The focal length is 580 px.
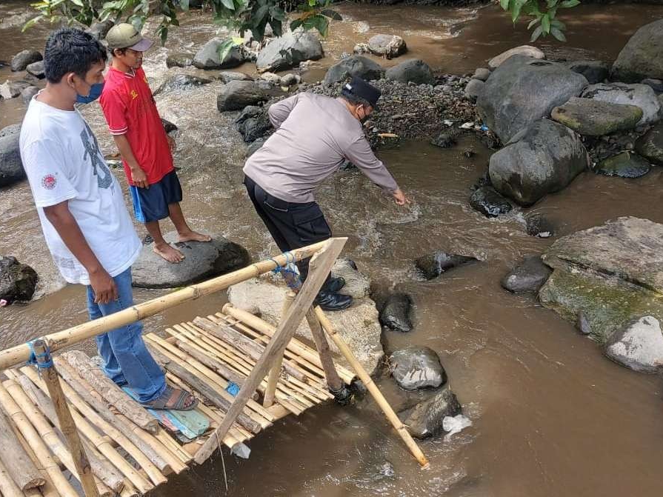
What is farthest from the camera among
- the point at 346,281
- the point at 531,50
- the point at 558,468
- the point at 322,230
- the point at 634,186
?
the point at 531,50

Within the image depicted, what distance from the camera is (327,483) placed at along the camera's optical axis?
3.40 m

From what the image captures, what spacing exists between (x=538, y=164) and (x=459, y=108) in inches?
95.1

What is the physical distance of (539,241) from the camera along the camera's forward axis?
17.9 feet

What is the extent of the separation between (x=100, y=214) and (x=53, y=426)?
1282mm

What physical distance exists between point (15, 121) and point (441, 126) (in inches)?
275

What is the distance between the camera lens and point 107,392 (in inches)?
130

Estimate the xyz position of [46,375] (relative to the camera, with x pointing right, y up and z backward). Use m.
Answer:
(-1.11, -0.50, -2.22)

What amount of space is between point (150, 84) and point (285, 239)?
8.02 m

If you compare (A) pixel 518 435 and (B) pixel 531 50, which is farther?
(B) pixel 531 50

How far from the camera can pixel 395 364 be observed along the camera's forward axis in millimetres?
4133

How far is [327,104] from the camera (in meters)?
3.87

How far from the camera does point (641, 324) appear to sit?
4.15 metres

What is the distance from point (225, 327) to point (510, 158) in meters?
3.53

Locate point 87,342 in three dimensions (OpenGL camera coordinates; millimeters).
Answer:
(-1987, -767, -4664)

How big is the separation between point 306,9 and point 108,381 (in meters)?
3.30

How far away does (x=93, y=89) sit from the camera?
2761mm

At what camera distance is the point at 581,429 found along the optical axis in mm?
3639

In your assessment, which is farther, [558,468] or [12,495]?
[558,468]

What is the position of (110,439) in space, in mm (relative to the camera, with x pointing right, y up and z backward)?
(-1184, -1025, -3071)

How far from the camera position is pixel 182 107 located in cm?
936

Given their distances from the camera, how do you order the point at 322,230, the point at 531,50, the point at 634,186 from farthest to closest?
the point at 531,50
the point at 634,186
the point at 322,230

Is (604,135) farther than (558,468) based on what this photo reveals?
Yes
